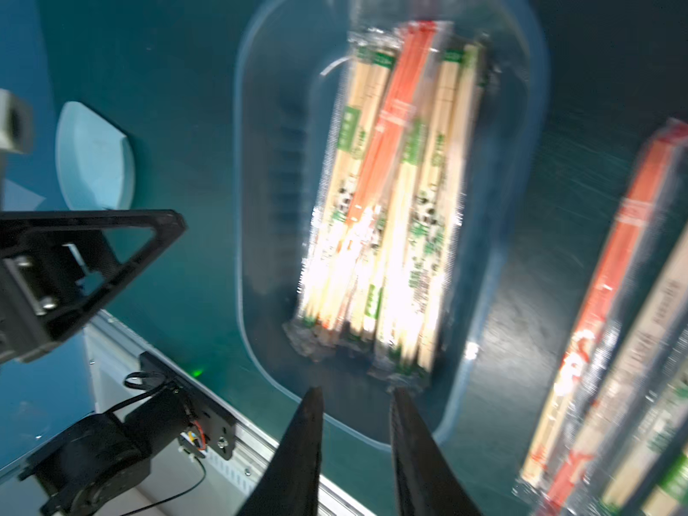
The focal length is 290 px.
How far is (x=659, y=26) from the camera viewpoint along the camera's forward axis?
0.129 meters

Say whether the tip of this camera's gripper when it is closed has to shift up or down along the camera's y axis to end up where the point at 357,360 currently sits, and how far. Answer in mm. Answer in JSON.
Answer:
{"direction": "down", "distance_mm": 30}

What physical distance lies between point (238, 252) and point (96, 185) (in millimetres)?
337

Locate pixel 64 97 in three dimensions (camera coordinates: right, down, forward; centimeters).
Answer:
(-37.5, -20.1, 38.7)

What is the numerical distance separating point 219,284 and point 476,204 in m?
0.273

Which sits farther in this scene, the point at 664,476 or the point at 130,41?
the point at 130,41

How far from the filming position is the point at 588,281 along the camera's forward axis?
0.550 ft

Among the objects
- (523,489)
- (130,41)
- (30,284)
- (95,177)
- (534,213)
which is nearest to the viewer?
(30,284)

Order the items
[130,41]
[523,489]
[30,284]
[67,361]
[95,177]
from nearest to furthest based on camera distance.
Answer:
[30,284] → [523,489] → [130,41] → [95,177] → [67,361]

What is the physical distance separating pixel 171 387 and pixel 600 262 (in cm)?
49.2

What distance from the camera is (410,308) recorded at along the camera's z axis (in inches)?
8.15

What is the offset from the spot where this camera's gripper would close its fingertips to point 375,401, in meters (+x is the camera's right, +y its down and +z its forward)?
(0.022, 0.051, 0.121)

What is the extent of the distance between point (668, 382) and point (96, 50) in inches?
22.63

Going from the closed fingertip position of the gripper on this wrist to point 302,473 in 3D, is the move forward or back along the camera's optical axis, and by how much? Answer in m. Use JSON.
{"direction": "back", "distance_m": 0.022}

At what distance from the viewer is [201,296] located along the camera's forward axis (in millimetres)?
349

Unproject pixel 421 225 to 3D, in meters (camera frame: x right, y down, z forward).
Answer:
(0.050, -0.020, 0.185)

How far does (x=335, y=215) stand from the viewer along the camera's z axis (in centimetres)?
20.9

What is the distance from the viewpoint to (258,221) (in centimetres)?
21.1

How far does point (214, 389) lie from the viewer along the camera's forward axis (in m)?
0.387

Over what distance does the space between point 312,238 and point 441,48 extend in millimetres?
145

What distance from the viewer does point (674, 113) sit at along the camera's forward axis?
0.134 meters

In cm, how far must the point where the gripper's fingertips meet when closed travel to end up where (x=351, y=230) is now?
12.9

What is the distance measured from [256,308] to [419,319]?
0.126 meters

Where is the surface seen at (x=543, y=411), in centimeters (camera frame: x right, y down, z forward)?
(13.7, 9.8, 19.8)

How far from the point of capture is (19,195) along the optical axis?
42.9 cm

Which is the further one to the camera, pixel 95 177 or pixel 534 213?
pixel 95 177
